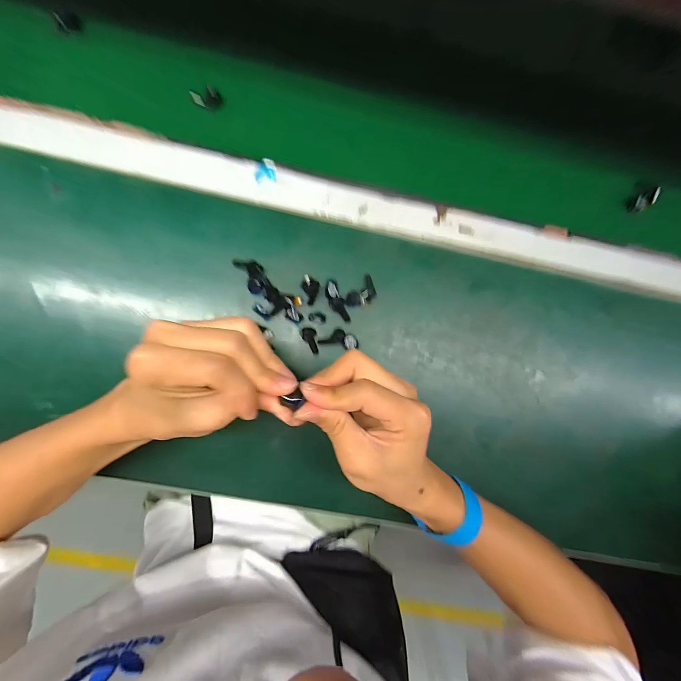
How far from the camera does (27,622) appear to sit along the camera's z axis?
0.234m

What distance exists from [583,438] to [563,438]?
3.1cm

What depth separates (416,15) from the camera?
104.4cm

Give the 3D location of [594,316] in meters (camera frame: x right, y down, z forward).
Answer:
(0.274, -0.026, 0.334)

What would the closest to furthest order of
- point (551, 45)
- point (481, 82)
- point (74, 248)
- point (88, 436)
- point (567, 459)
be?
point (88, 436) < point (74, 248) < point (567, 459) < point (551, 45) < point (481, 82)

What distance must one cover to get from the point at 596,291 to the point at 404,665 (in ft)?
1.566

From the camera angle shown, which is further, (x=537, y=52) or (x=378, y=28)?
(x=378, y=28)

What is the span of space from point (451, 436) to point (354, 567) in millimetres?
247

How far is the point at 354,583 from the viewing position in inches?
15.69

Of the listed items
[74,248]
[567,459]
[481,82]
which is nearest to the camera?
[74,248]

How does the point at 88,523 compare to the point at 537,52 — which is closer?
the point at 88,523

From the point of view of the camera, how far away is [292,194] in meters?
0.328

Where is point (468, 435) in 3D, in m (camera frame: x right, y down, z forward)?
(0.136, 0.100, 0.328)

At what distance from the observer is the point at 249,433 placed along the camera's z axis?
1.217 ft

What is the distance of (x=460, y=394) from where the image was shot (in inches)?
12.88

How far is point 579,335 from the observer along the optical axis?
0.338m

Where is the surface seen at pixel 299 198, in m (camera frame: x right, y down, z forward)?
(-0.044, -0.151, 0.329)

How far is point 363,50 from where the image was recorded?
3.803 ft

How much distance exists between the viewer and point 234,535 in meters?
0.421

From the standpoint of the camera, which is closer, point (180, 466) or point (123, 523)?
point (180, 466)

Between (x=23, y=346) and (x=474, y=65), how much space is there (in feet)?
4.706

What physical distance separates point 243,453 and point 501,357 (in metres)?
0.312

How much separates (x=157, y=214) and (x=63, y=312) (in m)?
0.133
